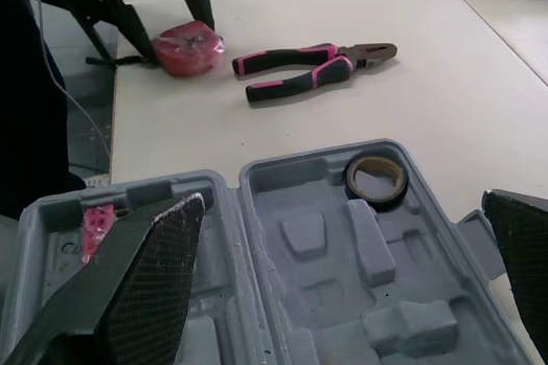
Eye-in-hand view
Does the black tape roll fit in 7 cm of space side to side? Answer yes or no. yes
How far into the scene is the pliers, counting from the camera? about 36.2 cm
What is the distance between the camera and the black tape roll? about 29.3 cm
